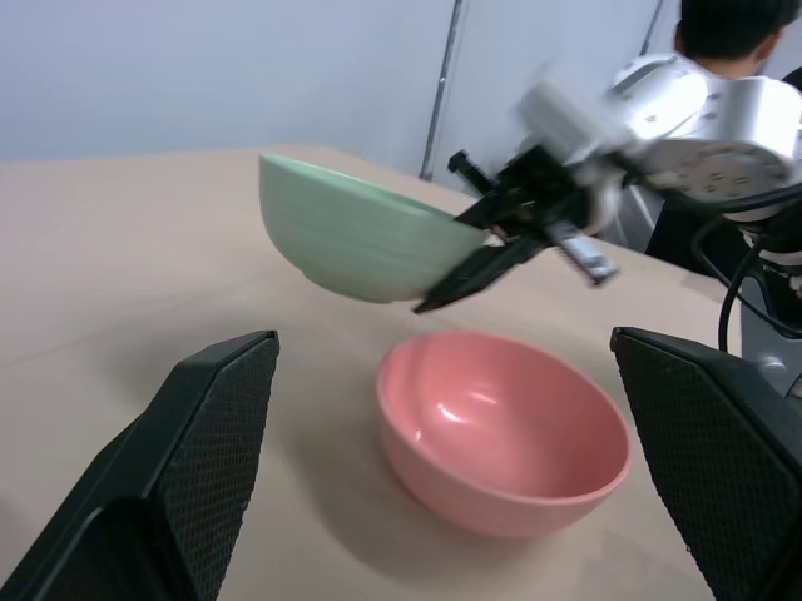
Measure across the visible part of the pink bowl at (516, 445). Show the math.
Real size ≈ 12.2 cm
Edges: (379, 377), (610, 492)
Apparent size = √((610 - 379)² + (492 - 377)²) = 258 px
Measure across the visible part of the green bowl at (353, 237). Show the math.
Real size ≈ 10.0 cm
Edges: (261, 203), (446, 273)
Apparent size = √((446 - 261)² + (273 - 203)²) = 198 px
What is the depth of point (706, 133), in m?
0.249
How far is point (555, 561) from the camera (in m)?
0.241
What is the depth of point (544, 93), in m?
0.230
